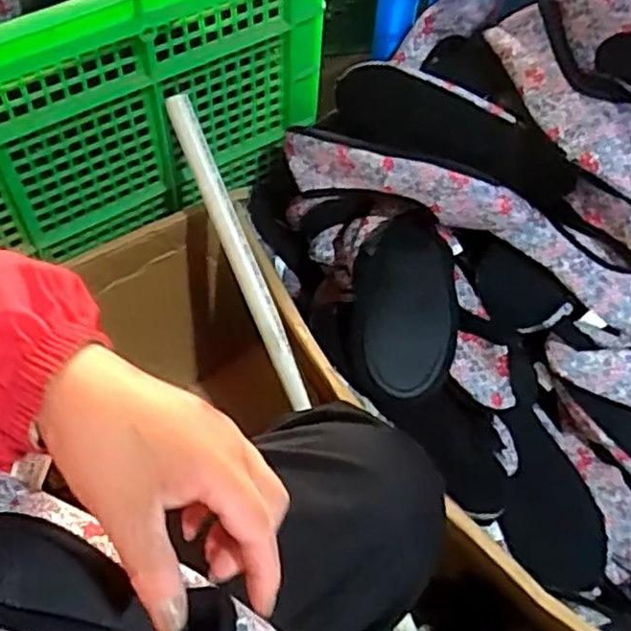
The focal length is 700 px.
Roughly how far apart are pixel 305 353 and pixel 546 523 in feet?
0.918

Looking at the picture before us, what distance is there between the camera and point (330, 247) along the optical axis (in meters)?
0.819

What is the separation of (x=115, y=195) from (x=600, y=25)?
54.6 cm

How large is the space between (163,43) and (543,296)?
47.0 centimetres

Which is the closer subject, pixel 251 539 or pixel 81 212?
pixel 251 539

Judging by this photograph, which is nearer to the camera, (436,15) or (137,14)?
(137,14)

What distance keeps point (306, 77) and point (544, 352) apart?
0.392 m

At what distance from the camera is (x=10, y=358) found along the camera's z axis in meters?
0.289

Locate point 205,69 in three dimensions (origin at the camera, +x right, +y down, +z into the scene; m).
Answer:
(-0.109, -0.244, 0.671)

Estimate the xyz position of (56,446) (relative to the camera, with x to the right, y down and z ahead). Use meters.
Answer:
(-0.111, 0.056, 0.294)

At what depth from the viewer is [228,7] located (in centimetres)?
63.2

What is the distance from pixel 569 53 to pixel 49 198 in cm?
58.7

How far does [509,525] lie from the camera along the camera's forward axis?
0.697 m

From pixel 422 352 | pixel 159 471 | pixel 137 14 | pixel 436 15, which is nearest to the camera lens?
pixel 159 471

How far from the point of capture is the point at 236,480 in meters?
0.317

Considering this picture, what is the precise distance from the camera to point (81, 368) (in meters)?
0.303

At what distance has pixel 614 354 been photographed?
2.326 ft

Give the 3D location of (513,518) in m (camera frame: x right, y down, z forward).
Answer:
(0.187, 0.193, 0.697)

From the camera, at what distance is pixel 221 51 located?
0.664m

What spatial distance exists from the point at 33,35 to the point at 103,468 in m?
0.396

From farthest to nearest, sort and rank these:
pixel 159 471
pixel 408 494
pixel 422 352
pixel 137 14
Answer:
1. pixel 422 352
2. pixel 137 14
3. pixel 408 494
4. pixel 159 471

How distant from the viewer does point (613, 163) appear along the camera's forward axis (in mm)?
673

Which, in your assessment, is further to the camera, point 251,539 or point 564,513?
point 564,513
